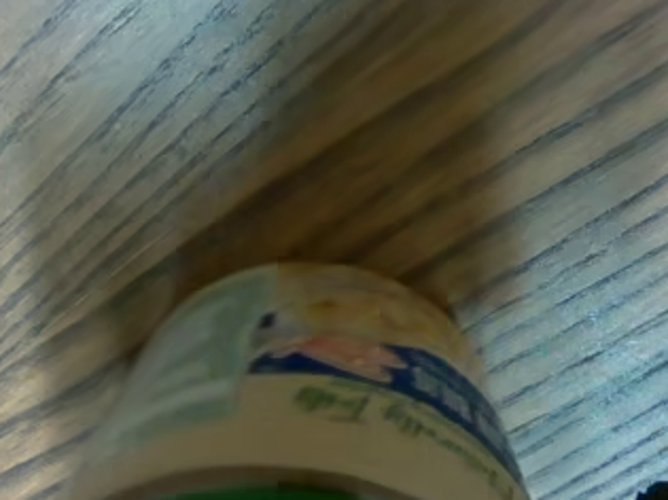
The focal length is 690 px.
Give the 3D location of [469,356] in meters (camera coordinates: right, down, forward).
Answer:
(0.023, 0.018, 0.118)

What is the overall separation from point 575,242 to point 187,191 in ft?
0.223

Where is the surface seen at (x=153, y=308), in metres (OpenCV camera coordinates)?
(-0.034, 0.011, 0.127)

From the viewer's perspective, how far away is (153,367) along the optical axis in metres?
0.105

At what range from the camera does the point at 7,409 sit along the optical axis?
13.6cm

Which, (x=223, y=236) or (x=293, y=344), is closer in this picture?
(x=293, y=344)

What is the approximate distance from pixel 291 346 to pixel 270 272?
0.028m

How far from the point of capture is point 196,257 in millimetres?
124

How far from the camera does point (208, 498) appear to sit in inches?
2.72

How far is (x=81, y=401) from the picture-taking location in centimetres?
13.5

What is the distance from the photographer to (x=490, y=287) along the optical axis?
12.4 cm

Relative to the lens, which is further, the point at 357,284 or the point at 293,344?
the point at 357,284

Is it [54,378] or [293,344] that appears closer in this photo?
[293,344]

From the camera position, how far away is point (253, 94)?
0.113 metres

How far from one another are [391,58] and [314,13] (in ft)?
0.046

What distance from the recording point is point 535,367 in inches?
5.11

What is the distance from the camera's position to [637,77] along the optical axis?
0.365ft

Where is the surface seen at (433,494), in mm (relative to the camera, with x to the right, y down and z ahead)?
(11, 26, 74)

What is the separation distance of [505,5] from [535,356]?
0.062 metres

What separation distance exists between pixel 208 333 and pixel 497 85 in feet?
0.198

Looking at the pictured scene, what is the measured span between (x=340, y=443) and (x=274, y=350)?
2.0 cm
